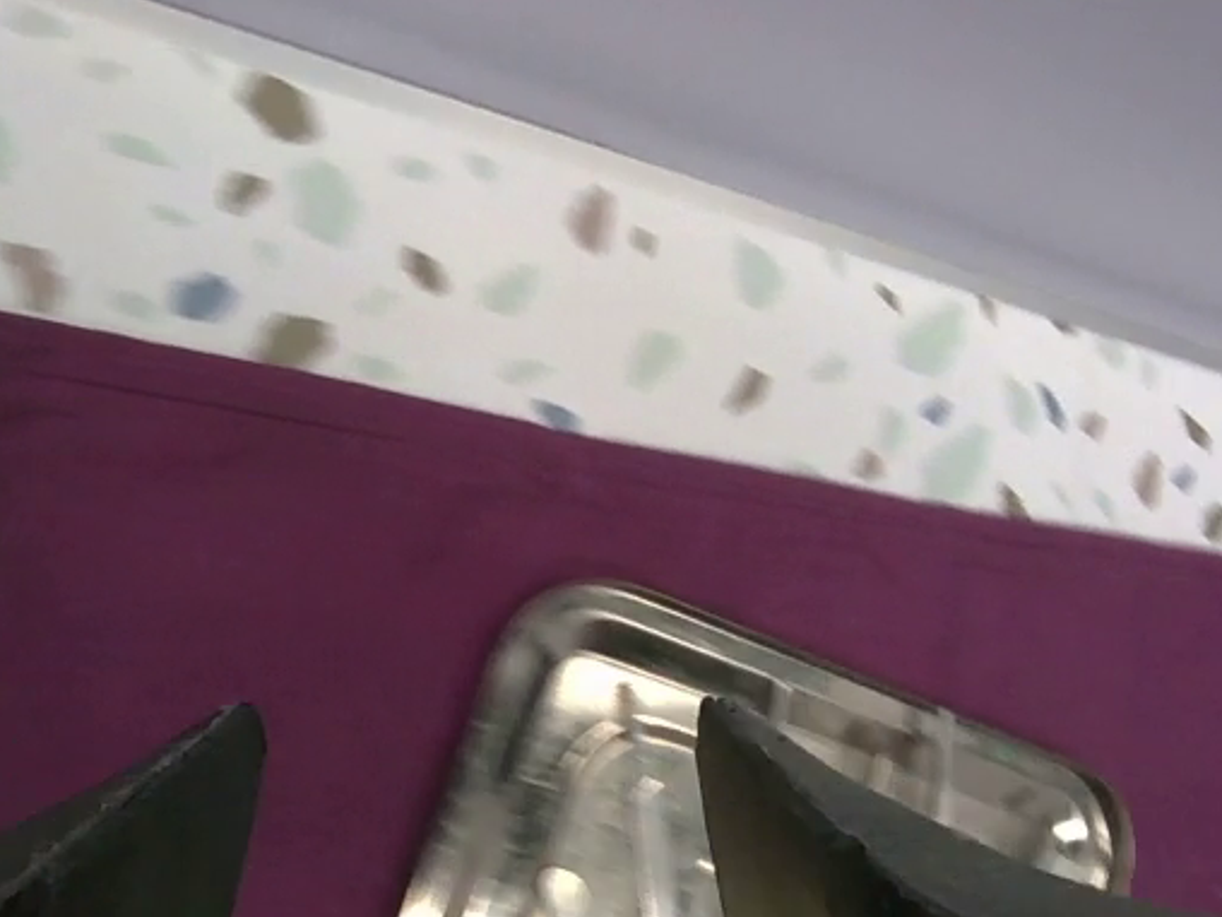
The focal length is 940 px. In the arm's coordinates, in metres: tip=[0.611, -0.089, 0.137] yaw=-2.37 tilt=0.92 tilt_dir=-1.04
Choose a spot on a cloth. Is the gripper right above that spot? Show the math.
Cloth: at (145, 537)
Spot straight below the gripper: (371, 664)
Error right in the picture ≈ -0.058 m
Error up in the picture ≈ 0.032 m
Picture right, in the arm's axes = (cos(yaw), sin(yaw)) = (cos(-2.37), sin(-2.37)) = (-0.717, -0.697)
Picture up, in the arm's axes = (-sin(yaw), cos(yaw)) = (0.697, -0.717)
Move = error right × picture right + error up × picture up = -0.058 × (-0.717, -0.697) + 0.032 × (0.697, -0.717) = (0.064, 0.017) m
Target = tip + move = (0.611, -0.089) + (0.064, 0.017) = (0.675, -0.072) m
Distance to move = √(0.064² + 0.017²) = 0.066 m
Lined up (within 0.02 m)? 0.066 ≥ 0.02, so no
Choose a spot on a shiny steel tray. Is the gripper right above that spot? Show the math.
Shiny steel tray: at (568, 850)
Spot straight below the gripper: (371, 664)
Error right in the picture ≈ 0.057 m
Error up in the picture ≈ -0.056 m
Picture right, in the arm's axes = (cos(yaw), sin(yaw)) = (cos(-2.37), sin(-2.37)) = (-0.717, -0.697)
Picture up, in the arm's axes = (-sin(yaw), cos(yaw)) = (0.697, -0.717)
Move = error right × picture right + error up × picture up = 0.057 × (-0.717, -0.697) + (-0.056) × (0.697, -0.717) = (-0.080, 0.000) m
Target = tip + move = (0.611, -0.089) + (-0.080, 0.000) = (0.531, -0.089) m
Distance to move = √((-0.080)² + 0.000²) = 0.080 m
Lined up (within 0.02 m)? 0.080 ≥ 0.02, so no
